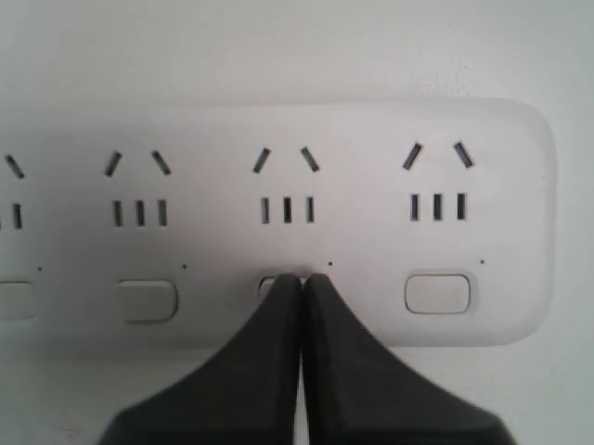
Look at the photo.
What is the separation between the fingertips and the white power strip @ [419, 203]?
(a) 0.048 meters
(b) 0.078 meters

a

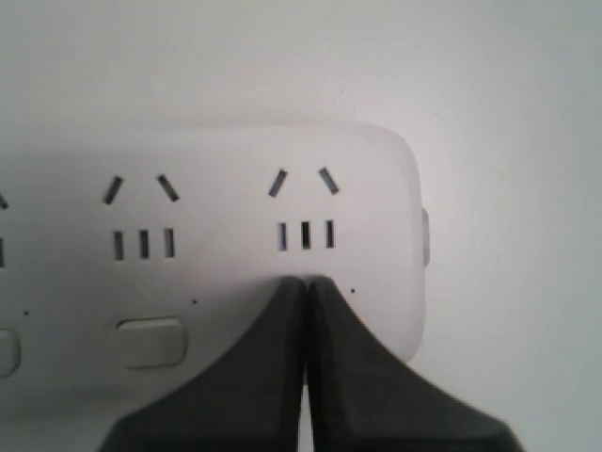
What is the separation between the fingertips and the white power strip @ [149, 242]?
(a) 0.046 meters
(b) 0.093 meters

a

